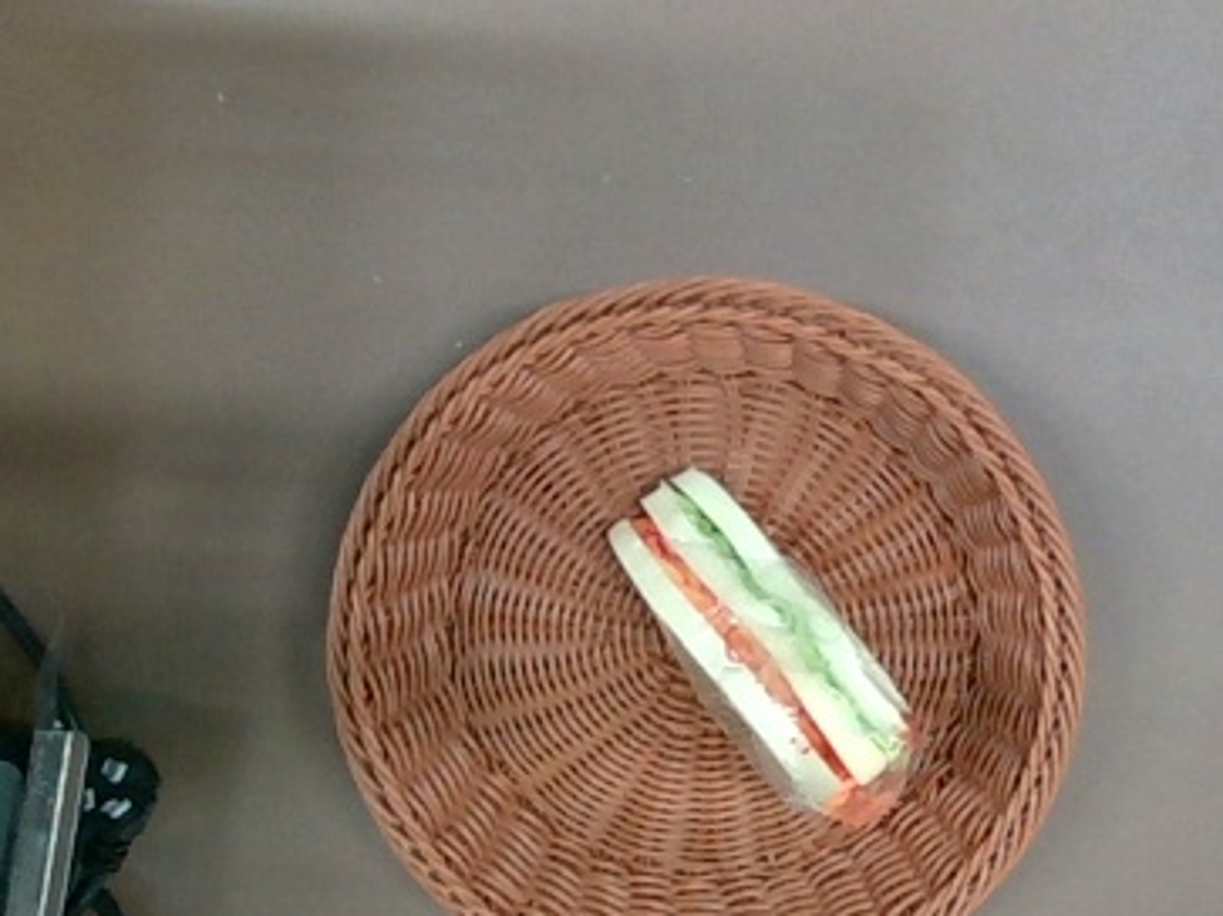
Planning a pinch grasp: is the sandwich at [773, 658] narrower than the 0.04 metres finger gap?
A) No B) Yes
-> A
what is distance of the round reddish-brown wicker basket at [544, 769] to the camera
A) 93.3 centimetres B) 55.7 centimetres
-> B
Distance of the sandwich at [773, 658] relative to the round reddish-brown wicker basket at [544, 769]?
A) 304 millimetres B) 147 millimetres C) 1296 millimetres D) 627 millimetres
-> B
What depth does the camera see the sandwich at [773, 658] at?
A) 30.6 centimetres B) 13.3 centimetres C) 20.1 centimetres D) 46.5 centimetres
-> D
